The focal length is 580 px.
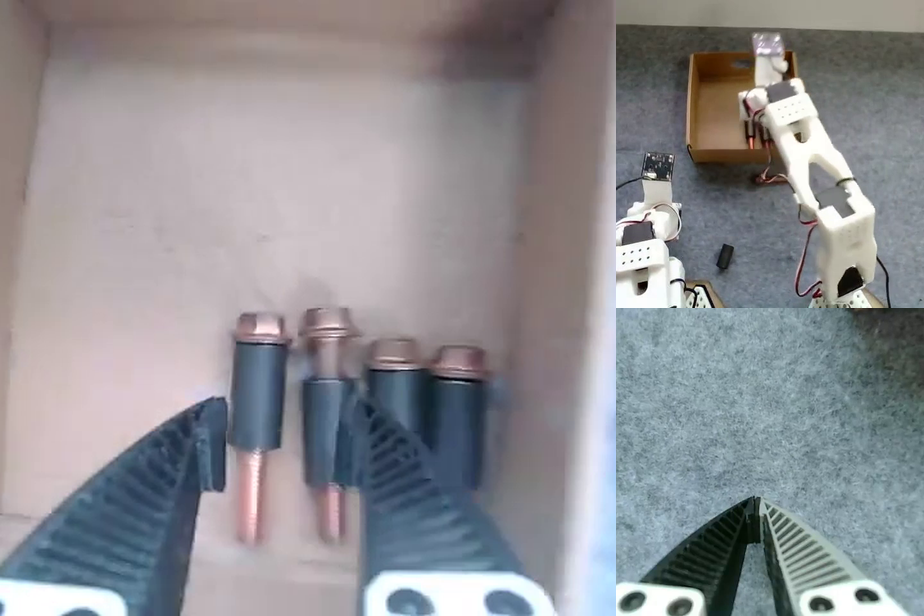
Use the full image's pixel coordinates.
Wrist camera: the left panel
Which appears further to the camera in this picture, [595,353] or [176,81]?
[176,81]

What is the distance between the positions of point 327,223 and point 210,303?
4.8 centimetres

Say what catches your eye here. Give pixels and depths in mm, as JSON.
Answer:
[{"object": "sleeved bolts", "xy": [455, 411], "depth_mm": 176}]

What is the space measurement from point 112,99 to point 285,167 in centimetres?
6.7

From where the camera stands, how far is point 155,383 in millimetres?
201

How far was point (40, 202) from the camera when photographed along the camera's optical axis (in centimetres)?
20.5

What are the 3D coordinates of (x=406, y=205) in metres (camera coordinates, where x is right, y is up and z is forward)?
(0.033, 0.034, 0.196)

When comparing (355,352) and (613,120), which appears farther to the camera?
(355,352)

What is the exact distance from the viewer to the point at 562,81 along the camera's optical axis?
0.168 meters

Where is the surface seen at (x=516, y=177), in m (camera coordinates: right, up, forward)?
(0.068, 0.042, 0.192)

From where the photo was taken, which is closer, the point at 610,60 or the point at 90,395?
the point at 610,60

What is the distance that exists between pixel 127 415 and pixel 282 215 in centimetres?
8.7

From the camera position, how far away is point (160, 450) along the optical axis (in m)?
0.106

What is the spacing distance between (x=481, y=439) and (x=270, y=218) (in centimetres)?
9.8

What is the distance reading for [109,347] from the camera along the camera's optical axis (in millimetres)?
203

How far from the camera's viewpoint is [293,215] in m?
0.199

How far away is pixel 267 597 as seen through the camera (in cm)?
18.0

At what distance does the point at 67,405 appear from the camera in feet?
0.667
